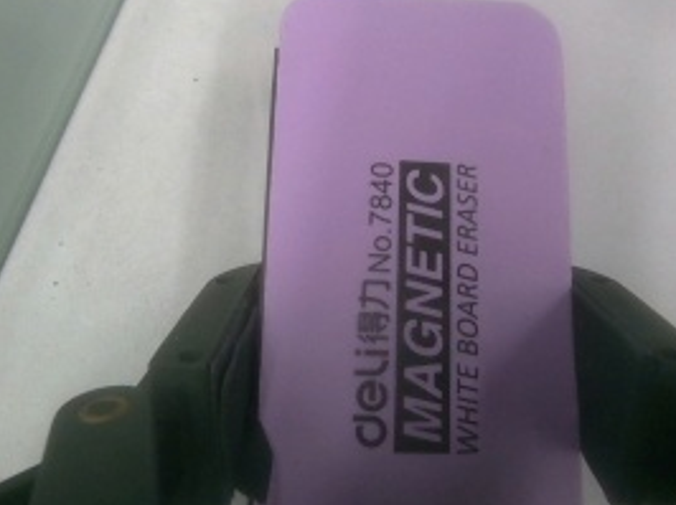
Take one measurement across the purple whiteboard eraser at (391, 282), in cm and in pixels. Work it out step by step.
Real span ≈ 4.3 cm
Edges: (265, 282), (567, 282)
Apparent span = 567 - 265 = 302 px
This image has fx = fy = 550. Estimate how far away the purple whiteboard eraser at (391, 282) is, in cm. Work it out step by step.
Distance = focal length · real span / apparent span = 550 · 4.3 / 302 = 7.8 cm
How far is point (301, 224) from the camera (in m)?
0.077
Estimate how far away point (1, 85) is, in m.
0.101
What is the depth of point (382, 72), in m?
0.081
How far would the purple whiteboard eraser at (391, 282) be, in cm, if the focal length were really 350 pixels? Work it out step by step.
Distance = focal length · real span / apparent span = 350 · 4.3 / 302 = 5.0 cm
